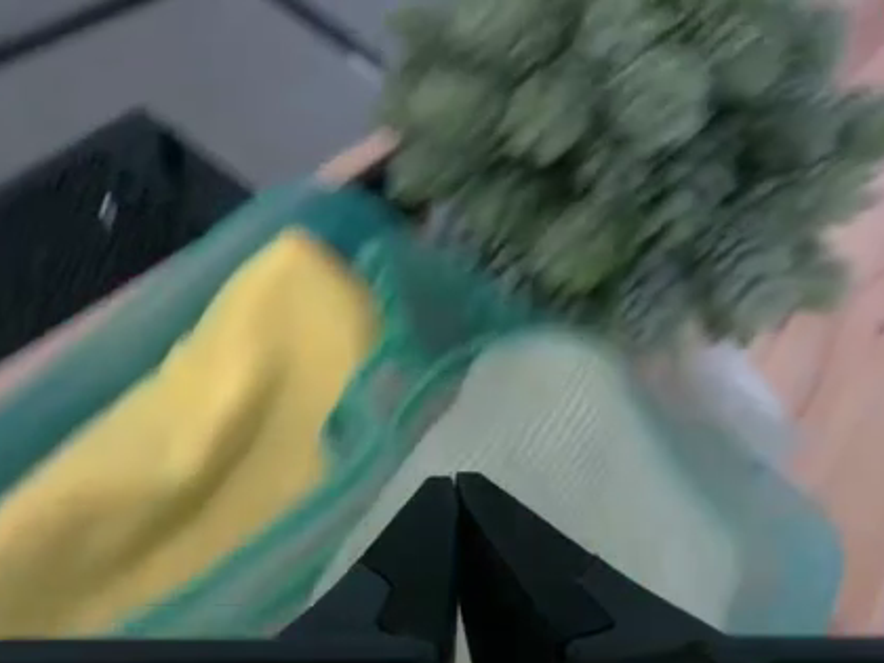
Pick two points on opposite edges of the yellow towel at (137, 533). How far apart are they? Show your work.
Physical span ≈ 4.5 cm
Opposite edges: (64, 447), (181, 584)
Apparent span = √((181 - 64)² + (584 - 447)²) = 180 px
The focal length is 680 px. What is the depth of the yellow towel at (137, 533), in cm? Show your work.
Distance = focal length × physical span / apparent span = 680 × 4.5 / 180 = 17.0 cm
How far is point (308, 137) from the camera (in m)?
1.52
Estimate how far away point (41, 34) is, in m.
1.65
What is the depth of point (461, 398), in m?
0.17
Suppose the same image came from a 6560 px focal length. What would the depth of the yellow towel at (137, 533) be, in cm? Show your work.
Distance = focal length × physical span / apparent span = 6560 × 4.5 / 180 = 164.0 cm
